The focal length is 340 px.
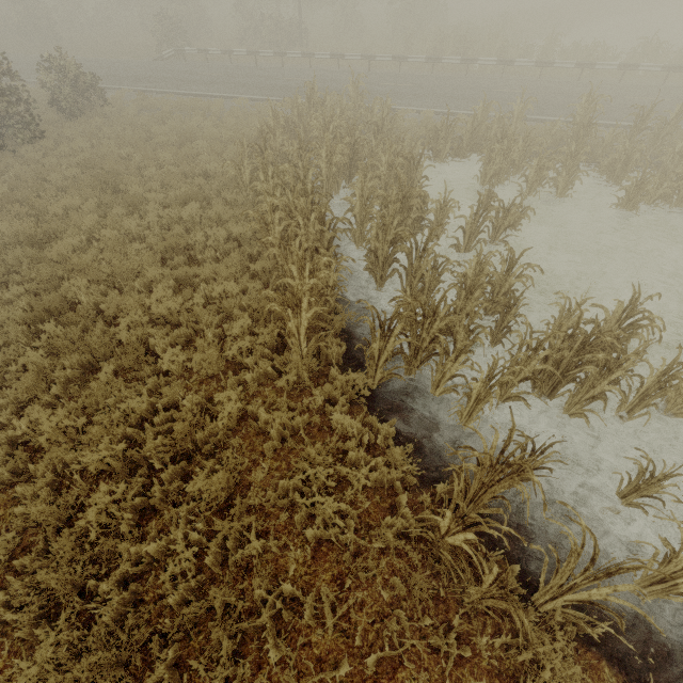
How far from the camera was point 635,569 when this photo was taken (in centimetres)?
269

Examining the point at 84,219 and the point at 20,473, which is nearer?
the point at 20,473

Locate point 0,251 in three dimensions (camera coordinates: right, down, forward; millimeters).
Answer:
(-8120, -2148, 8133)

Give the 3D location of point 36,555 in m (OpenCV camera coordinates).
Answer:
(-3.70, 2.60, 4.15)

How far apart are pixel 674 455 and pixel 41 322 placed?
11.4 meters

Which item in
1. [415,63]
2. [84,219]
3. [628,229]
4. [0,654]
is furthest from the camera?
[415,63]

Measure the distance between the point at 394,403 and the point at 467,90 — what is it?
61.5 feet

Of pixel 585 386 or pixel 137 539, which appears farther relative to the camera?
pixel 585 386

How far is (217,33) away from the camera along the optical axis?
34.1m

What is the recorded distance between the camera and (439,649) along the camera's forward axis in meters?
3.62

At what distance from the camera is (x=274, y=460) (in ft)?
16.5

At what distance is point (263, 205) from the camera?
783 cm

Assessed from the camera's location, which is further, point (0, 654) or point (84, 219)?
point (84, 219)

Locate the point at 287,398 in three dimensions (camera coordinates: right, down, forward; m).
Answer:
(-0.91, 0.96, 5.75)

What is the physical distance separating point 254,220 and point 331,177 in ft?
7.98

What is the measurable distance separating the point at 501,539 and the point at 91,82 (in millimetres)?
22737

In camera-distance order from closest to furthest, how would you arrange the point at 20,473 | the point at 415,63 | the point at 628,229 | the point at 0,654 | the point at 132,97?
1. the point at 0,654
2. the point at 20,473
3. the point at 628,229
4. the point at 132,97
5. the point at 415,63

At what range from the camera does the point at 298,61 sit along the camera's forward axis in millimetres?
24141

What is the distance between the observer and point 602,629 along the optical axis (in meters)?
3.44

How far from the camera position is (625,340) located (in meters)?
5.42
